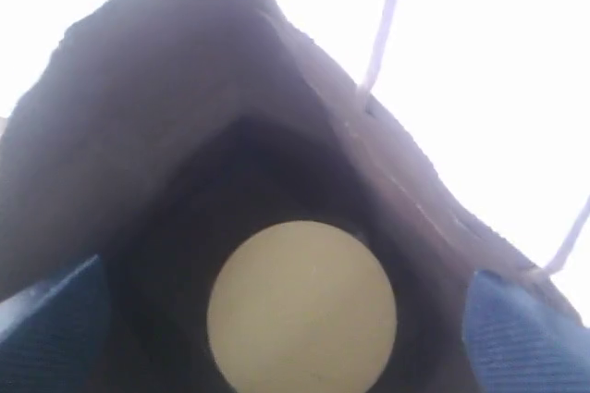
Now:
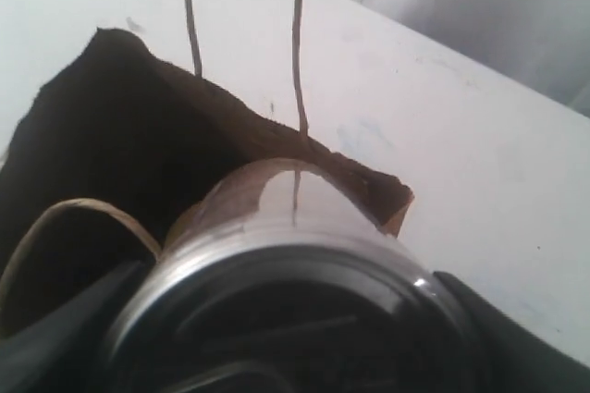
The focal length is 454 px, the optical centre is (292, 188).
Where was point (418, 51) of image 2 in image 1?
out of view
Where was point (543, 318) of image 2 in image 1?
out of view
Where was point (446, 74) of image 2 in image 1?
out of view
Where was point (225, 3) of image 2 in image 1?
out of view
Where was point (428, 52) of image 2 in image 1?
out of view
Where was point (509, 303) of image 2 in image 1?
out of view
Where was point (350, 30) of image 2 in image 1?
out of view
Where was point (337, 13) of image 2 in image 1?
out of view
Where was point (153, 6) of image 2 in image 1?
out of view
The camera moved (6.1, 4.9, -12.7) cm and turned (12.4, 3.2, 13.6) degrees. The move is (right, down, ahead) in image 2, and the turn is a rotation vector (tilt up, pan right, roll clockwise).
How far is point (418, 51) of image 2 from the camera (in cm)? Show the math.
Match in image 1: out of view, so can't triangulate
Estimated depth ≈ 62.0 cm
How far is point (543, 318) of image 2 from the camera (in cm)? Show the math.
Match in image 1: out of view, so can't triangulate
Estimated depth ≈ 45.8 cm
